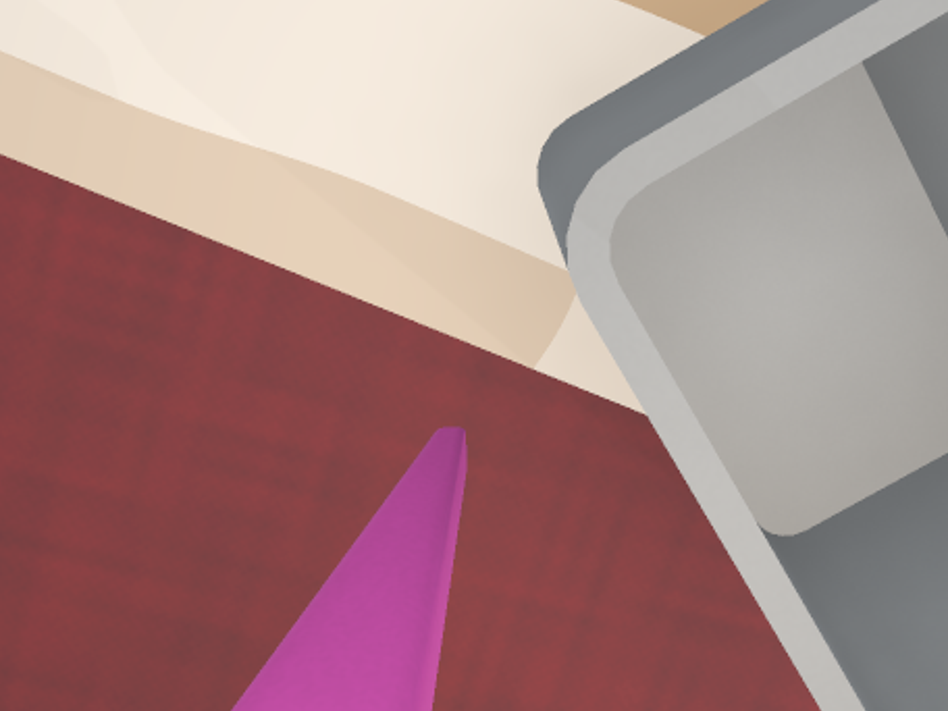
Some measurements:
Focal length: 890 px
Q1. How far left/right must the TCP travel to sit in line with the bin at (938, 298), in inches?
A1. right: 1.9 inches

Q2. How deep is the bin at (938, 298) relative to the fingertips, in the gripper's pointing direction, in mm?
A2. approximately 40 millimetres

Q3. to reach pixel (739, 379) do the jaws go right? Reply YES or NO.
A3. YES

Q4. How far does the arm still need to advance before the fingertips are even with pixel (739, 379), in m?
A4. approximately 0.037 metres

